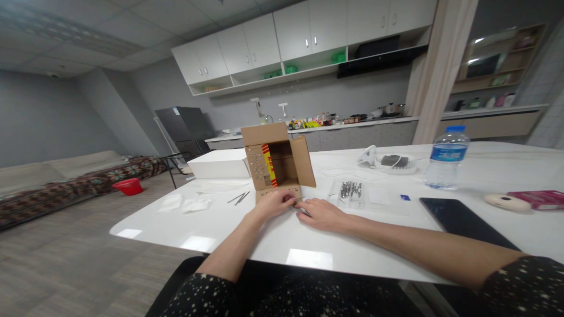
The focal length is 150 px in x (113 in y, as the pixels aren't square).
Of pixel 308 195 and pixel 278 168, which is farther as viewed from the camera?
pixel 278 168

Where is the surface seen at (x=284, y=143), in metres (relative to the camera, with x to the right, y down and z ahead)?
(0.013, -0.078, 0.628)

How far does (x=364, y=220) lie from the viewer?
0.29 m

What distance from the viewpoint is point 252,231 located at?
1.021ft

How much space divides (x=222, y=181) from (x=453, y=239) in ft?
2.59

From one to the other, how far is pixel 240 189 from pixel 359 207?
45.2 centimetres

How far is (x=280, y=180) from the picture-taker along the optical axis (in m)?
0.61

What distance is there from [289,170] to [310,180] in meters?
0.21

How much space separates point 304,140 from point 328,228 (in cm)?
28.5

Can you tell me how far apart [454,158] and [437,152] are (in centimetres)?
3.9

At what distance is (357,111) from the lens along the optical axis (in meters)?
2.40

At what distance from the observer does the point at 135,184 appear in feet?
8.71

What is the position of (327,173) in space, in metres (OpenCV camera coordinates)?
(0.201, 0.089, 0.648)

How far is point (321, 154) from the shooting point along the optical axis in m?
0.89

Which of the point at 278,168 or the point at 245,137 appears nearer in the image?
the point at 245,137

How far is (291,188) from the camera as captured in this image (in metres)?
0.49

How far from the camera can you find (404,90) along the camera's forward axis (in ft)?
6.90

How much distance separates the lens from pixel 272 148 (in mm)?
629

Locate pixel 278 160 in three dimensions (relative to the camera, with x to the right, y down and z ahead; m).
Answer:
(-0.016, 0.015, 0.628)

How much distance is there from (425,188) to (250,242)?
1.741 ft
